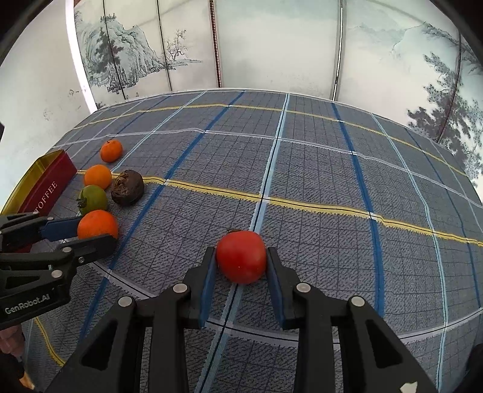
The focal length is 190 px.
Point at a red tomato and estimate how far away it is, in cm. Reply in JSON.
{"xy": [240, 251], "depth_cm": 10.3}
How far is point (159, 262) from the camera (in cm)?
12.7
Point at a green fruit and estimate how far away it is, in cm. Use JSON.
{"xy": [93, 198], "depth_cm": 14.8}
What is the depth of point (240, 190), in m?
0.170
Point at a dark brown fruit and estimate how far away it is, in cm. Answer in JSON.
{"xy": [128, 187], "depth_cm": 15.7}
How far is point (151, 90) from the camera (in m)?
1.004
